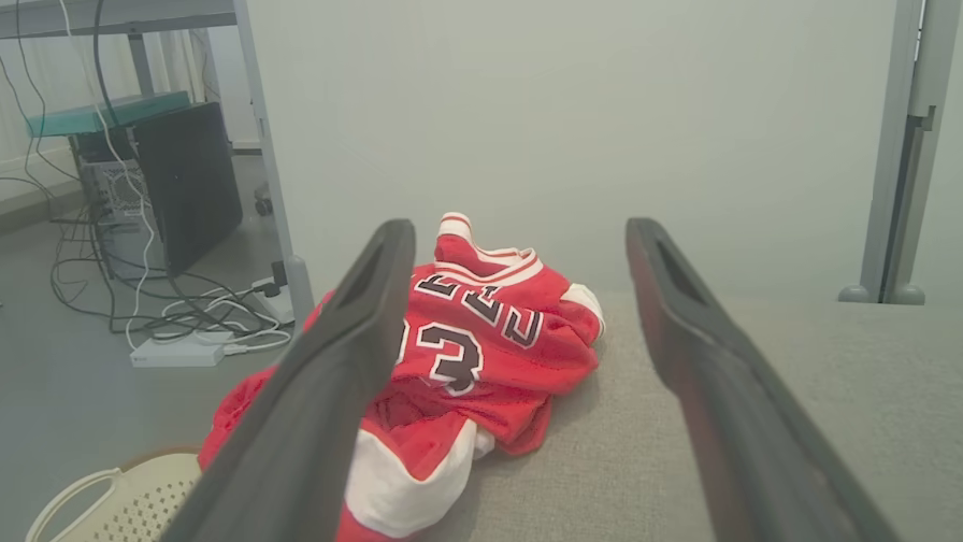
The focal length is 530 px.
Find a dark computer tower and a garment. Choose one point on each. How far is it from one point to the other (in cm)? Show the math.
Dark computer tower: at (172, 148), depth ≈ 157.2 cm
Garment: at (502, 321), depth ≈ 32.3 cm
Difference in the image plane ≈ 109.0 cm
Depth difference = 157.2 − 32.3 = 124.9 cm
Distance = √(difference in the image plane² + depth difference²) = √(109.0² + 124.9²) = 165.8 cm
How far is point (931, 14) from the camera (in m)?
0.653
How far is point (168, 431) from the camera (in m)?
0.945
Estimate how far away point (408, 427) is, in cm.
28.7
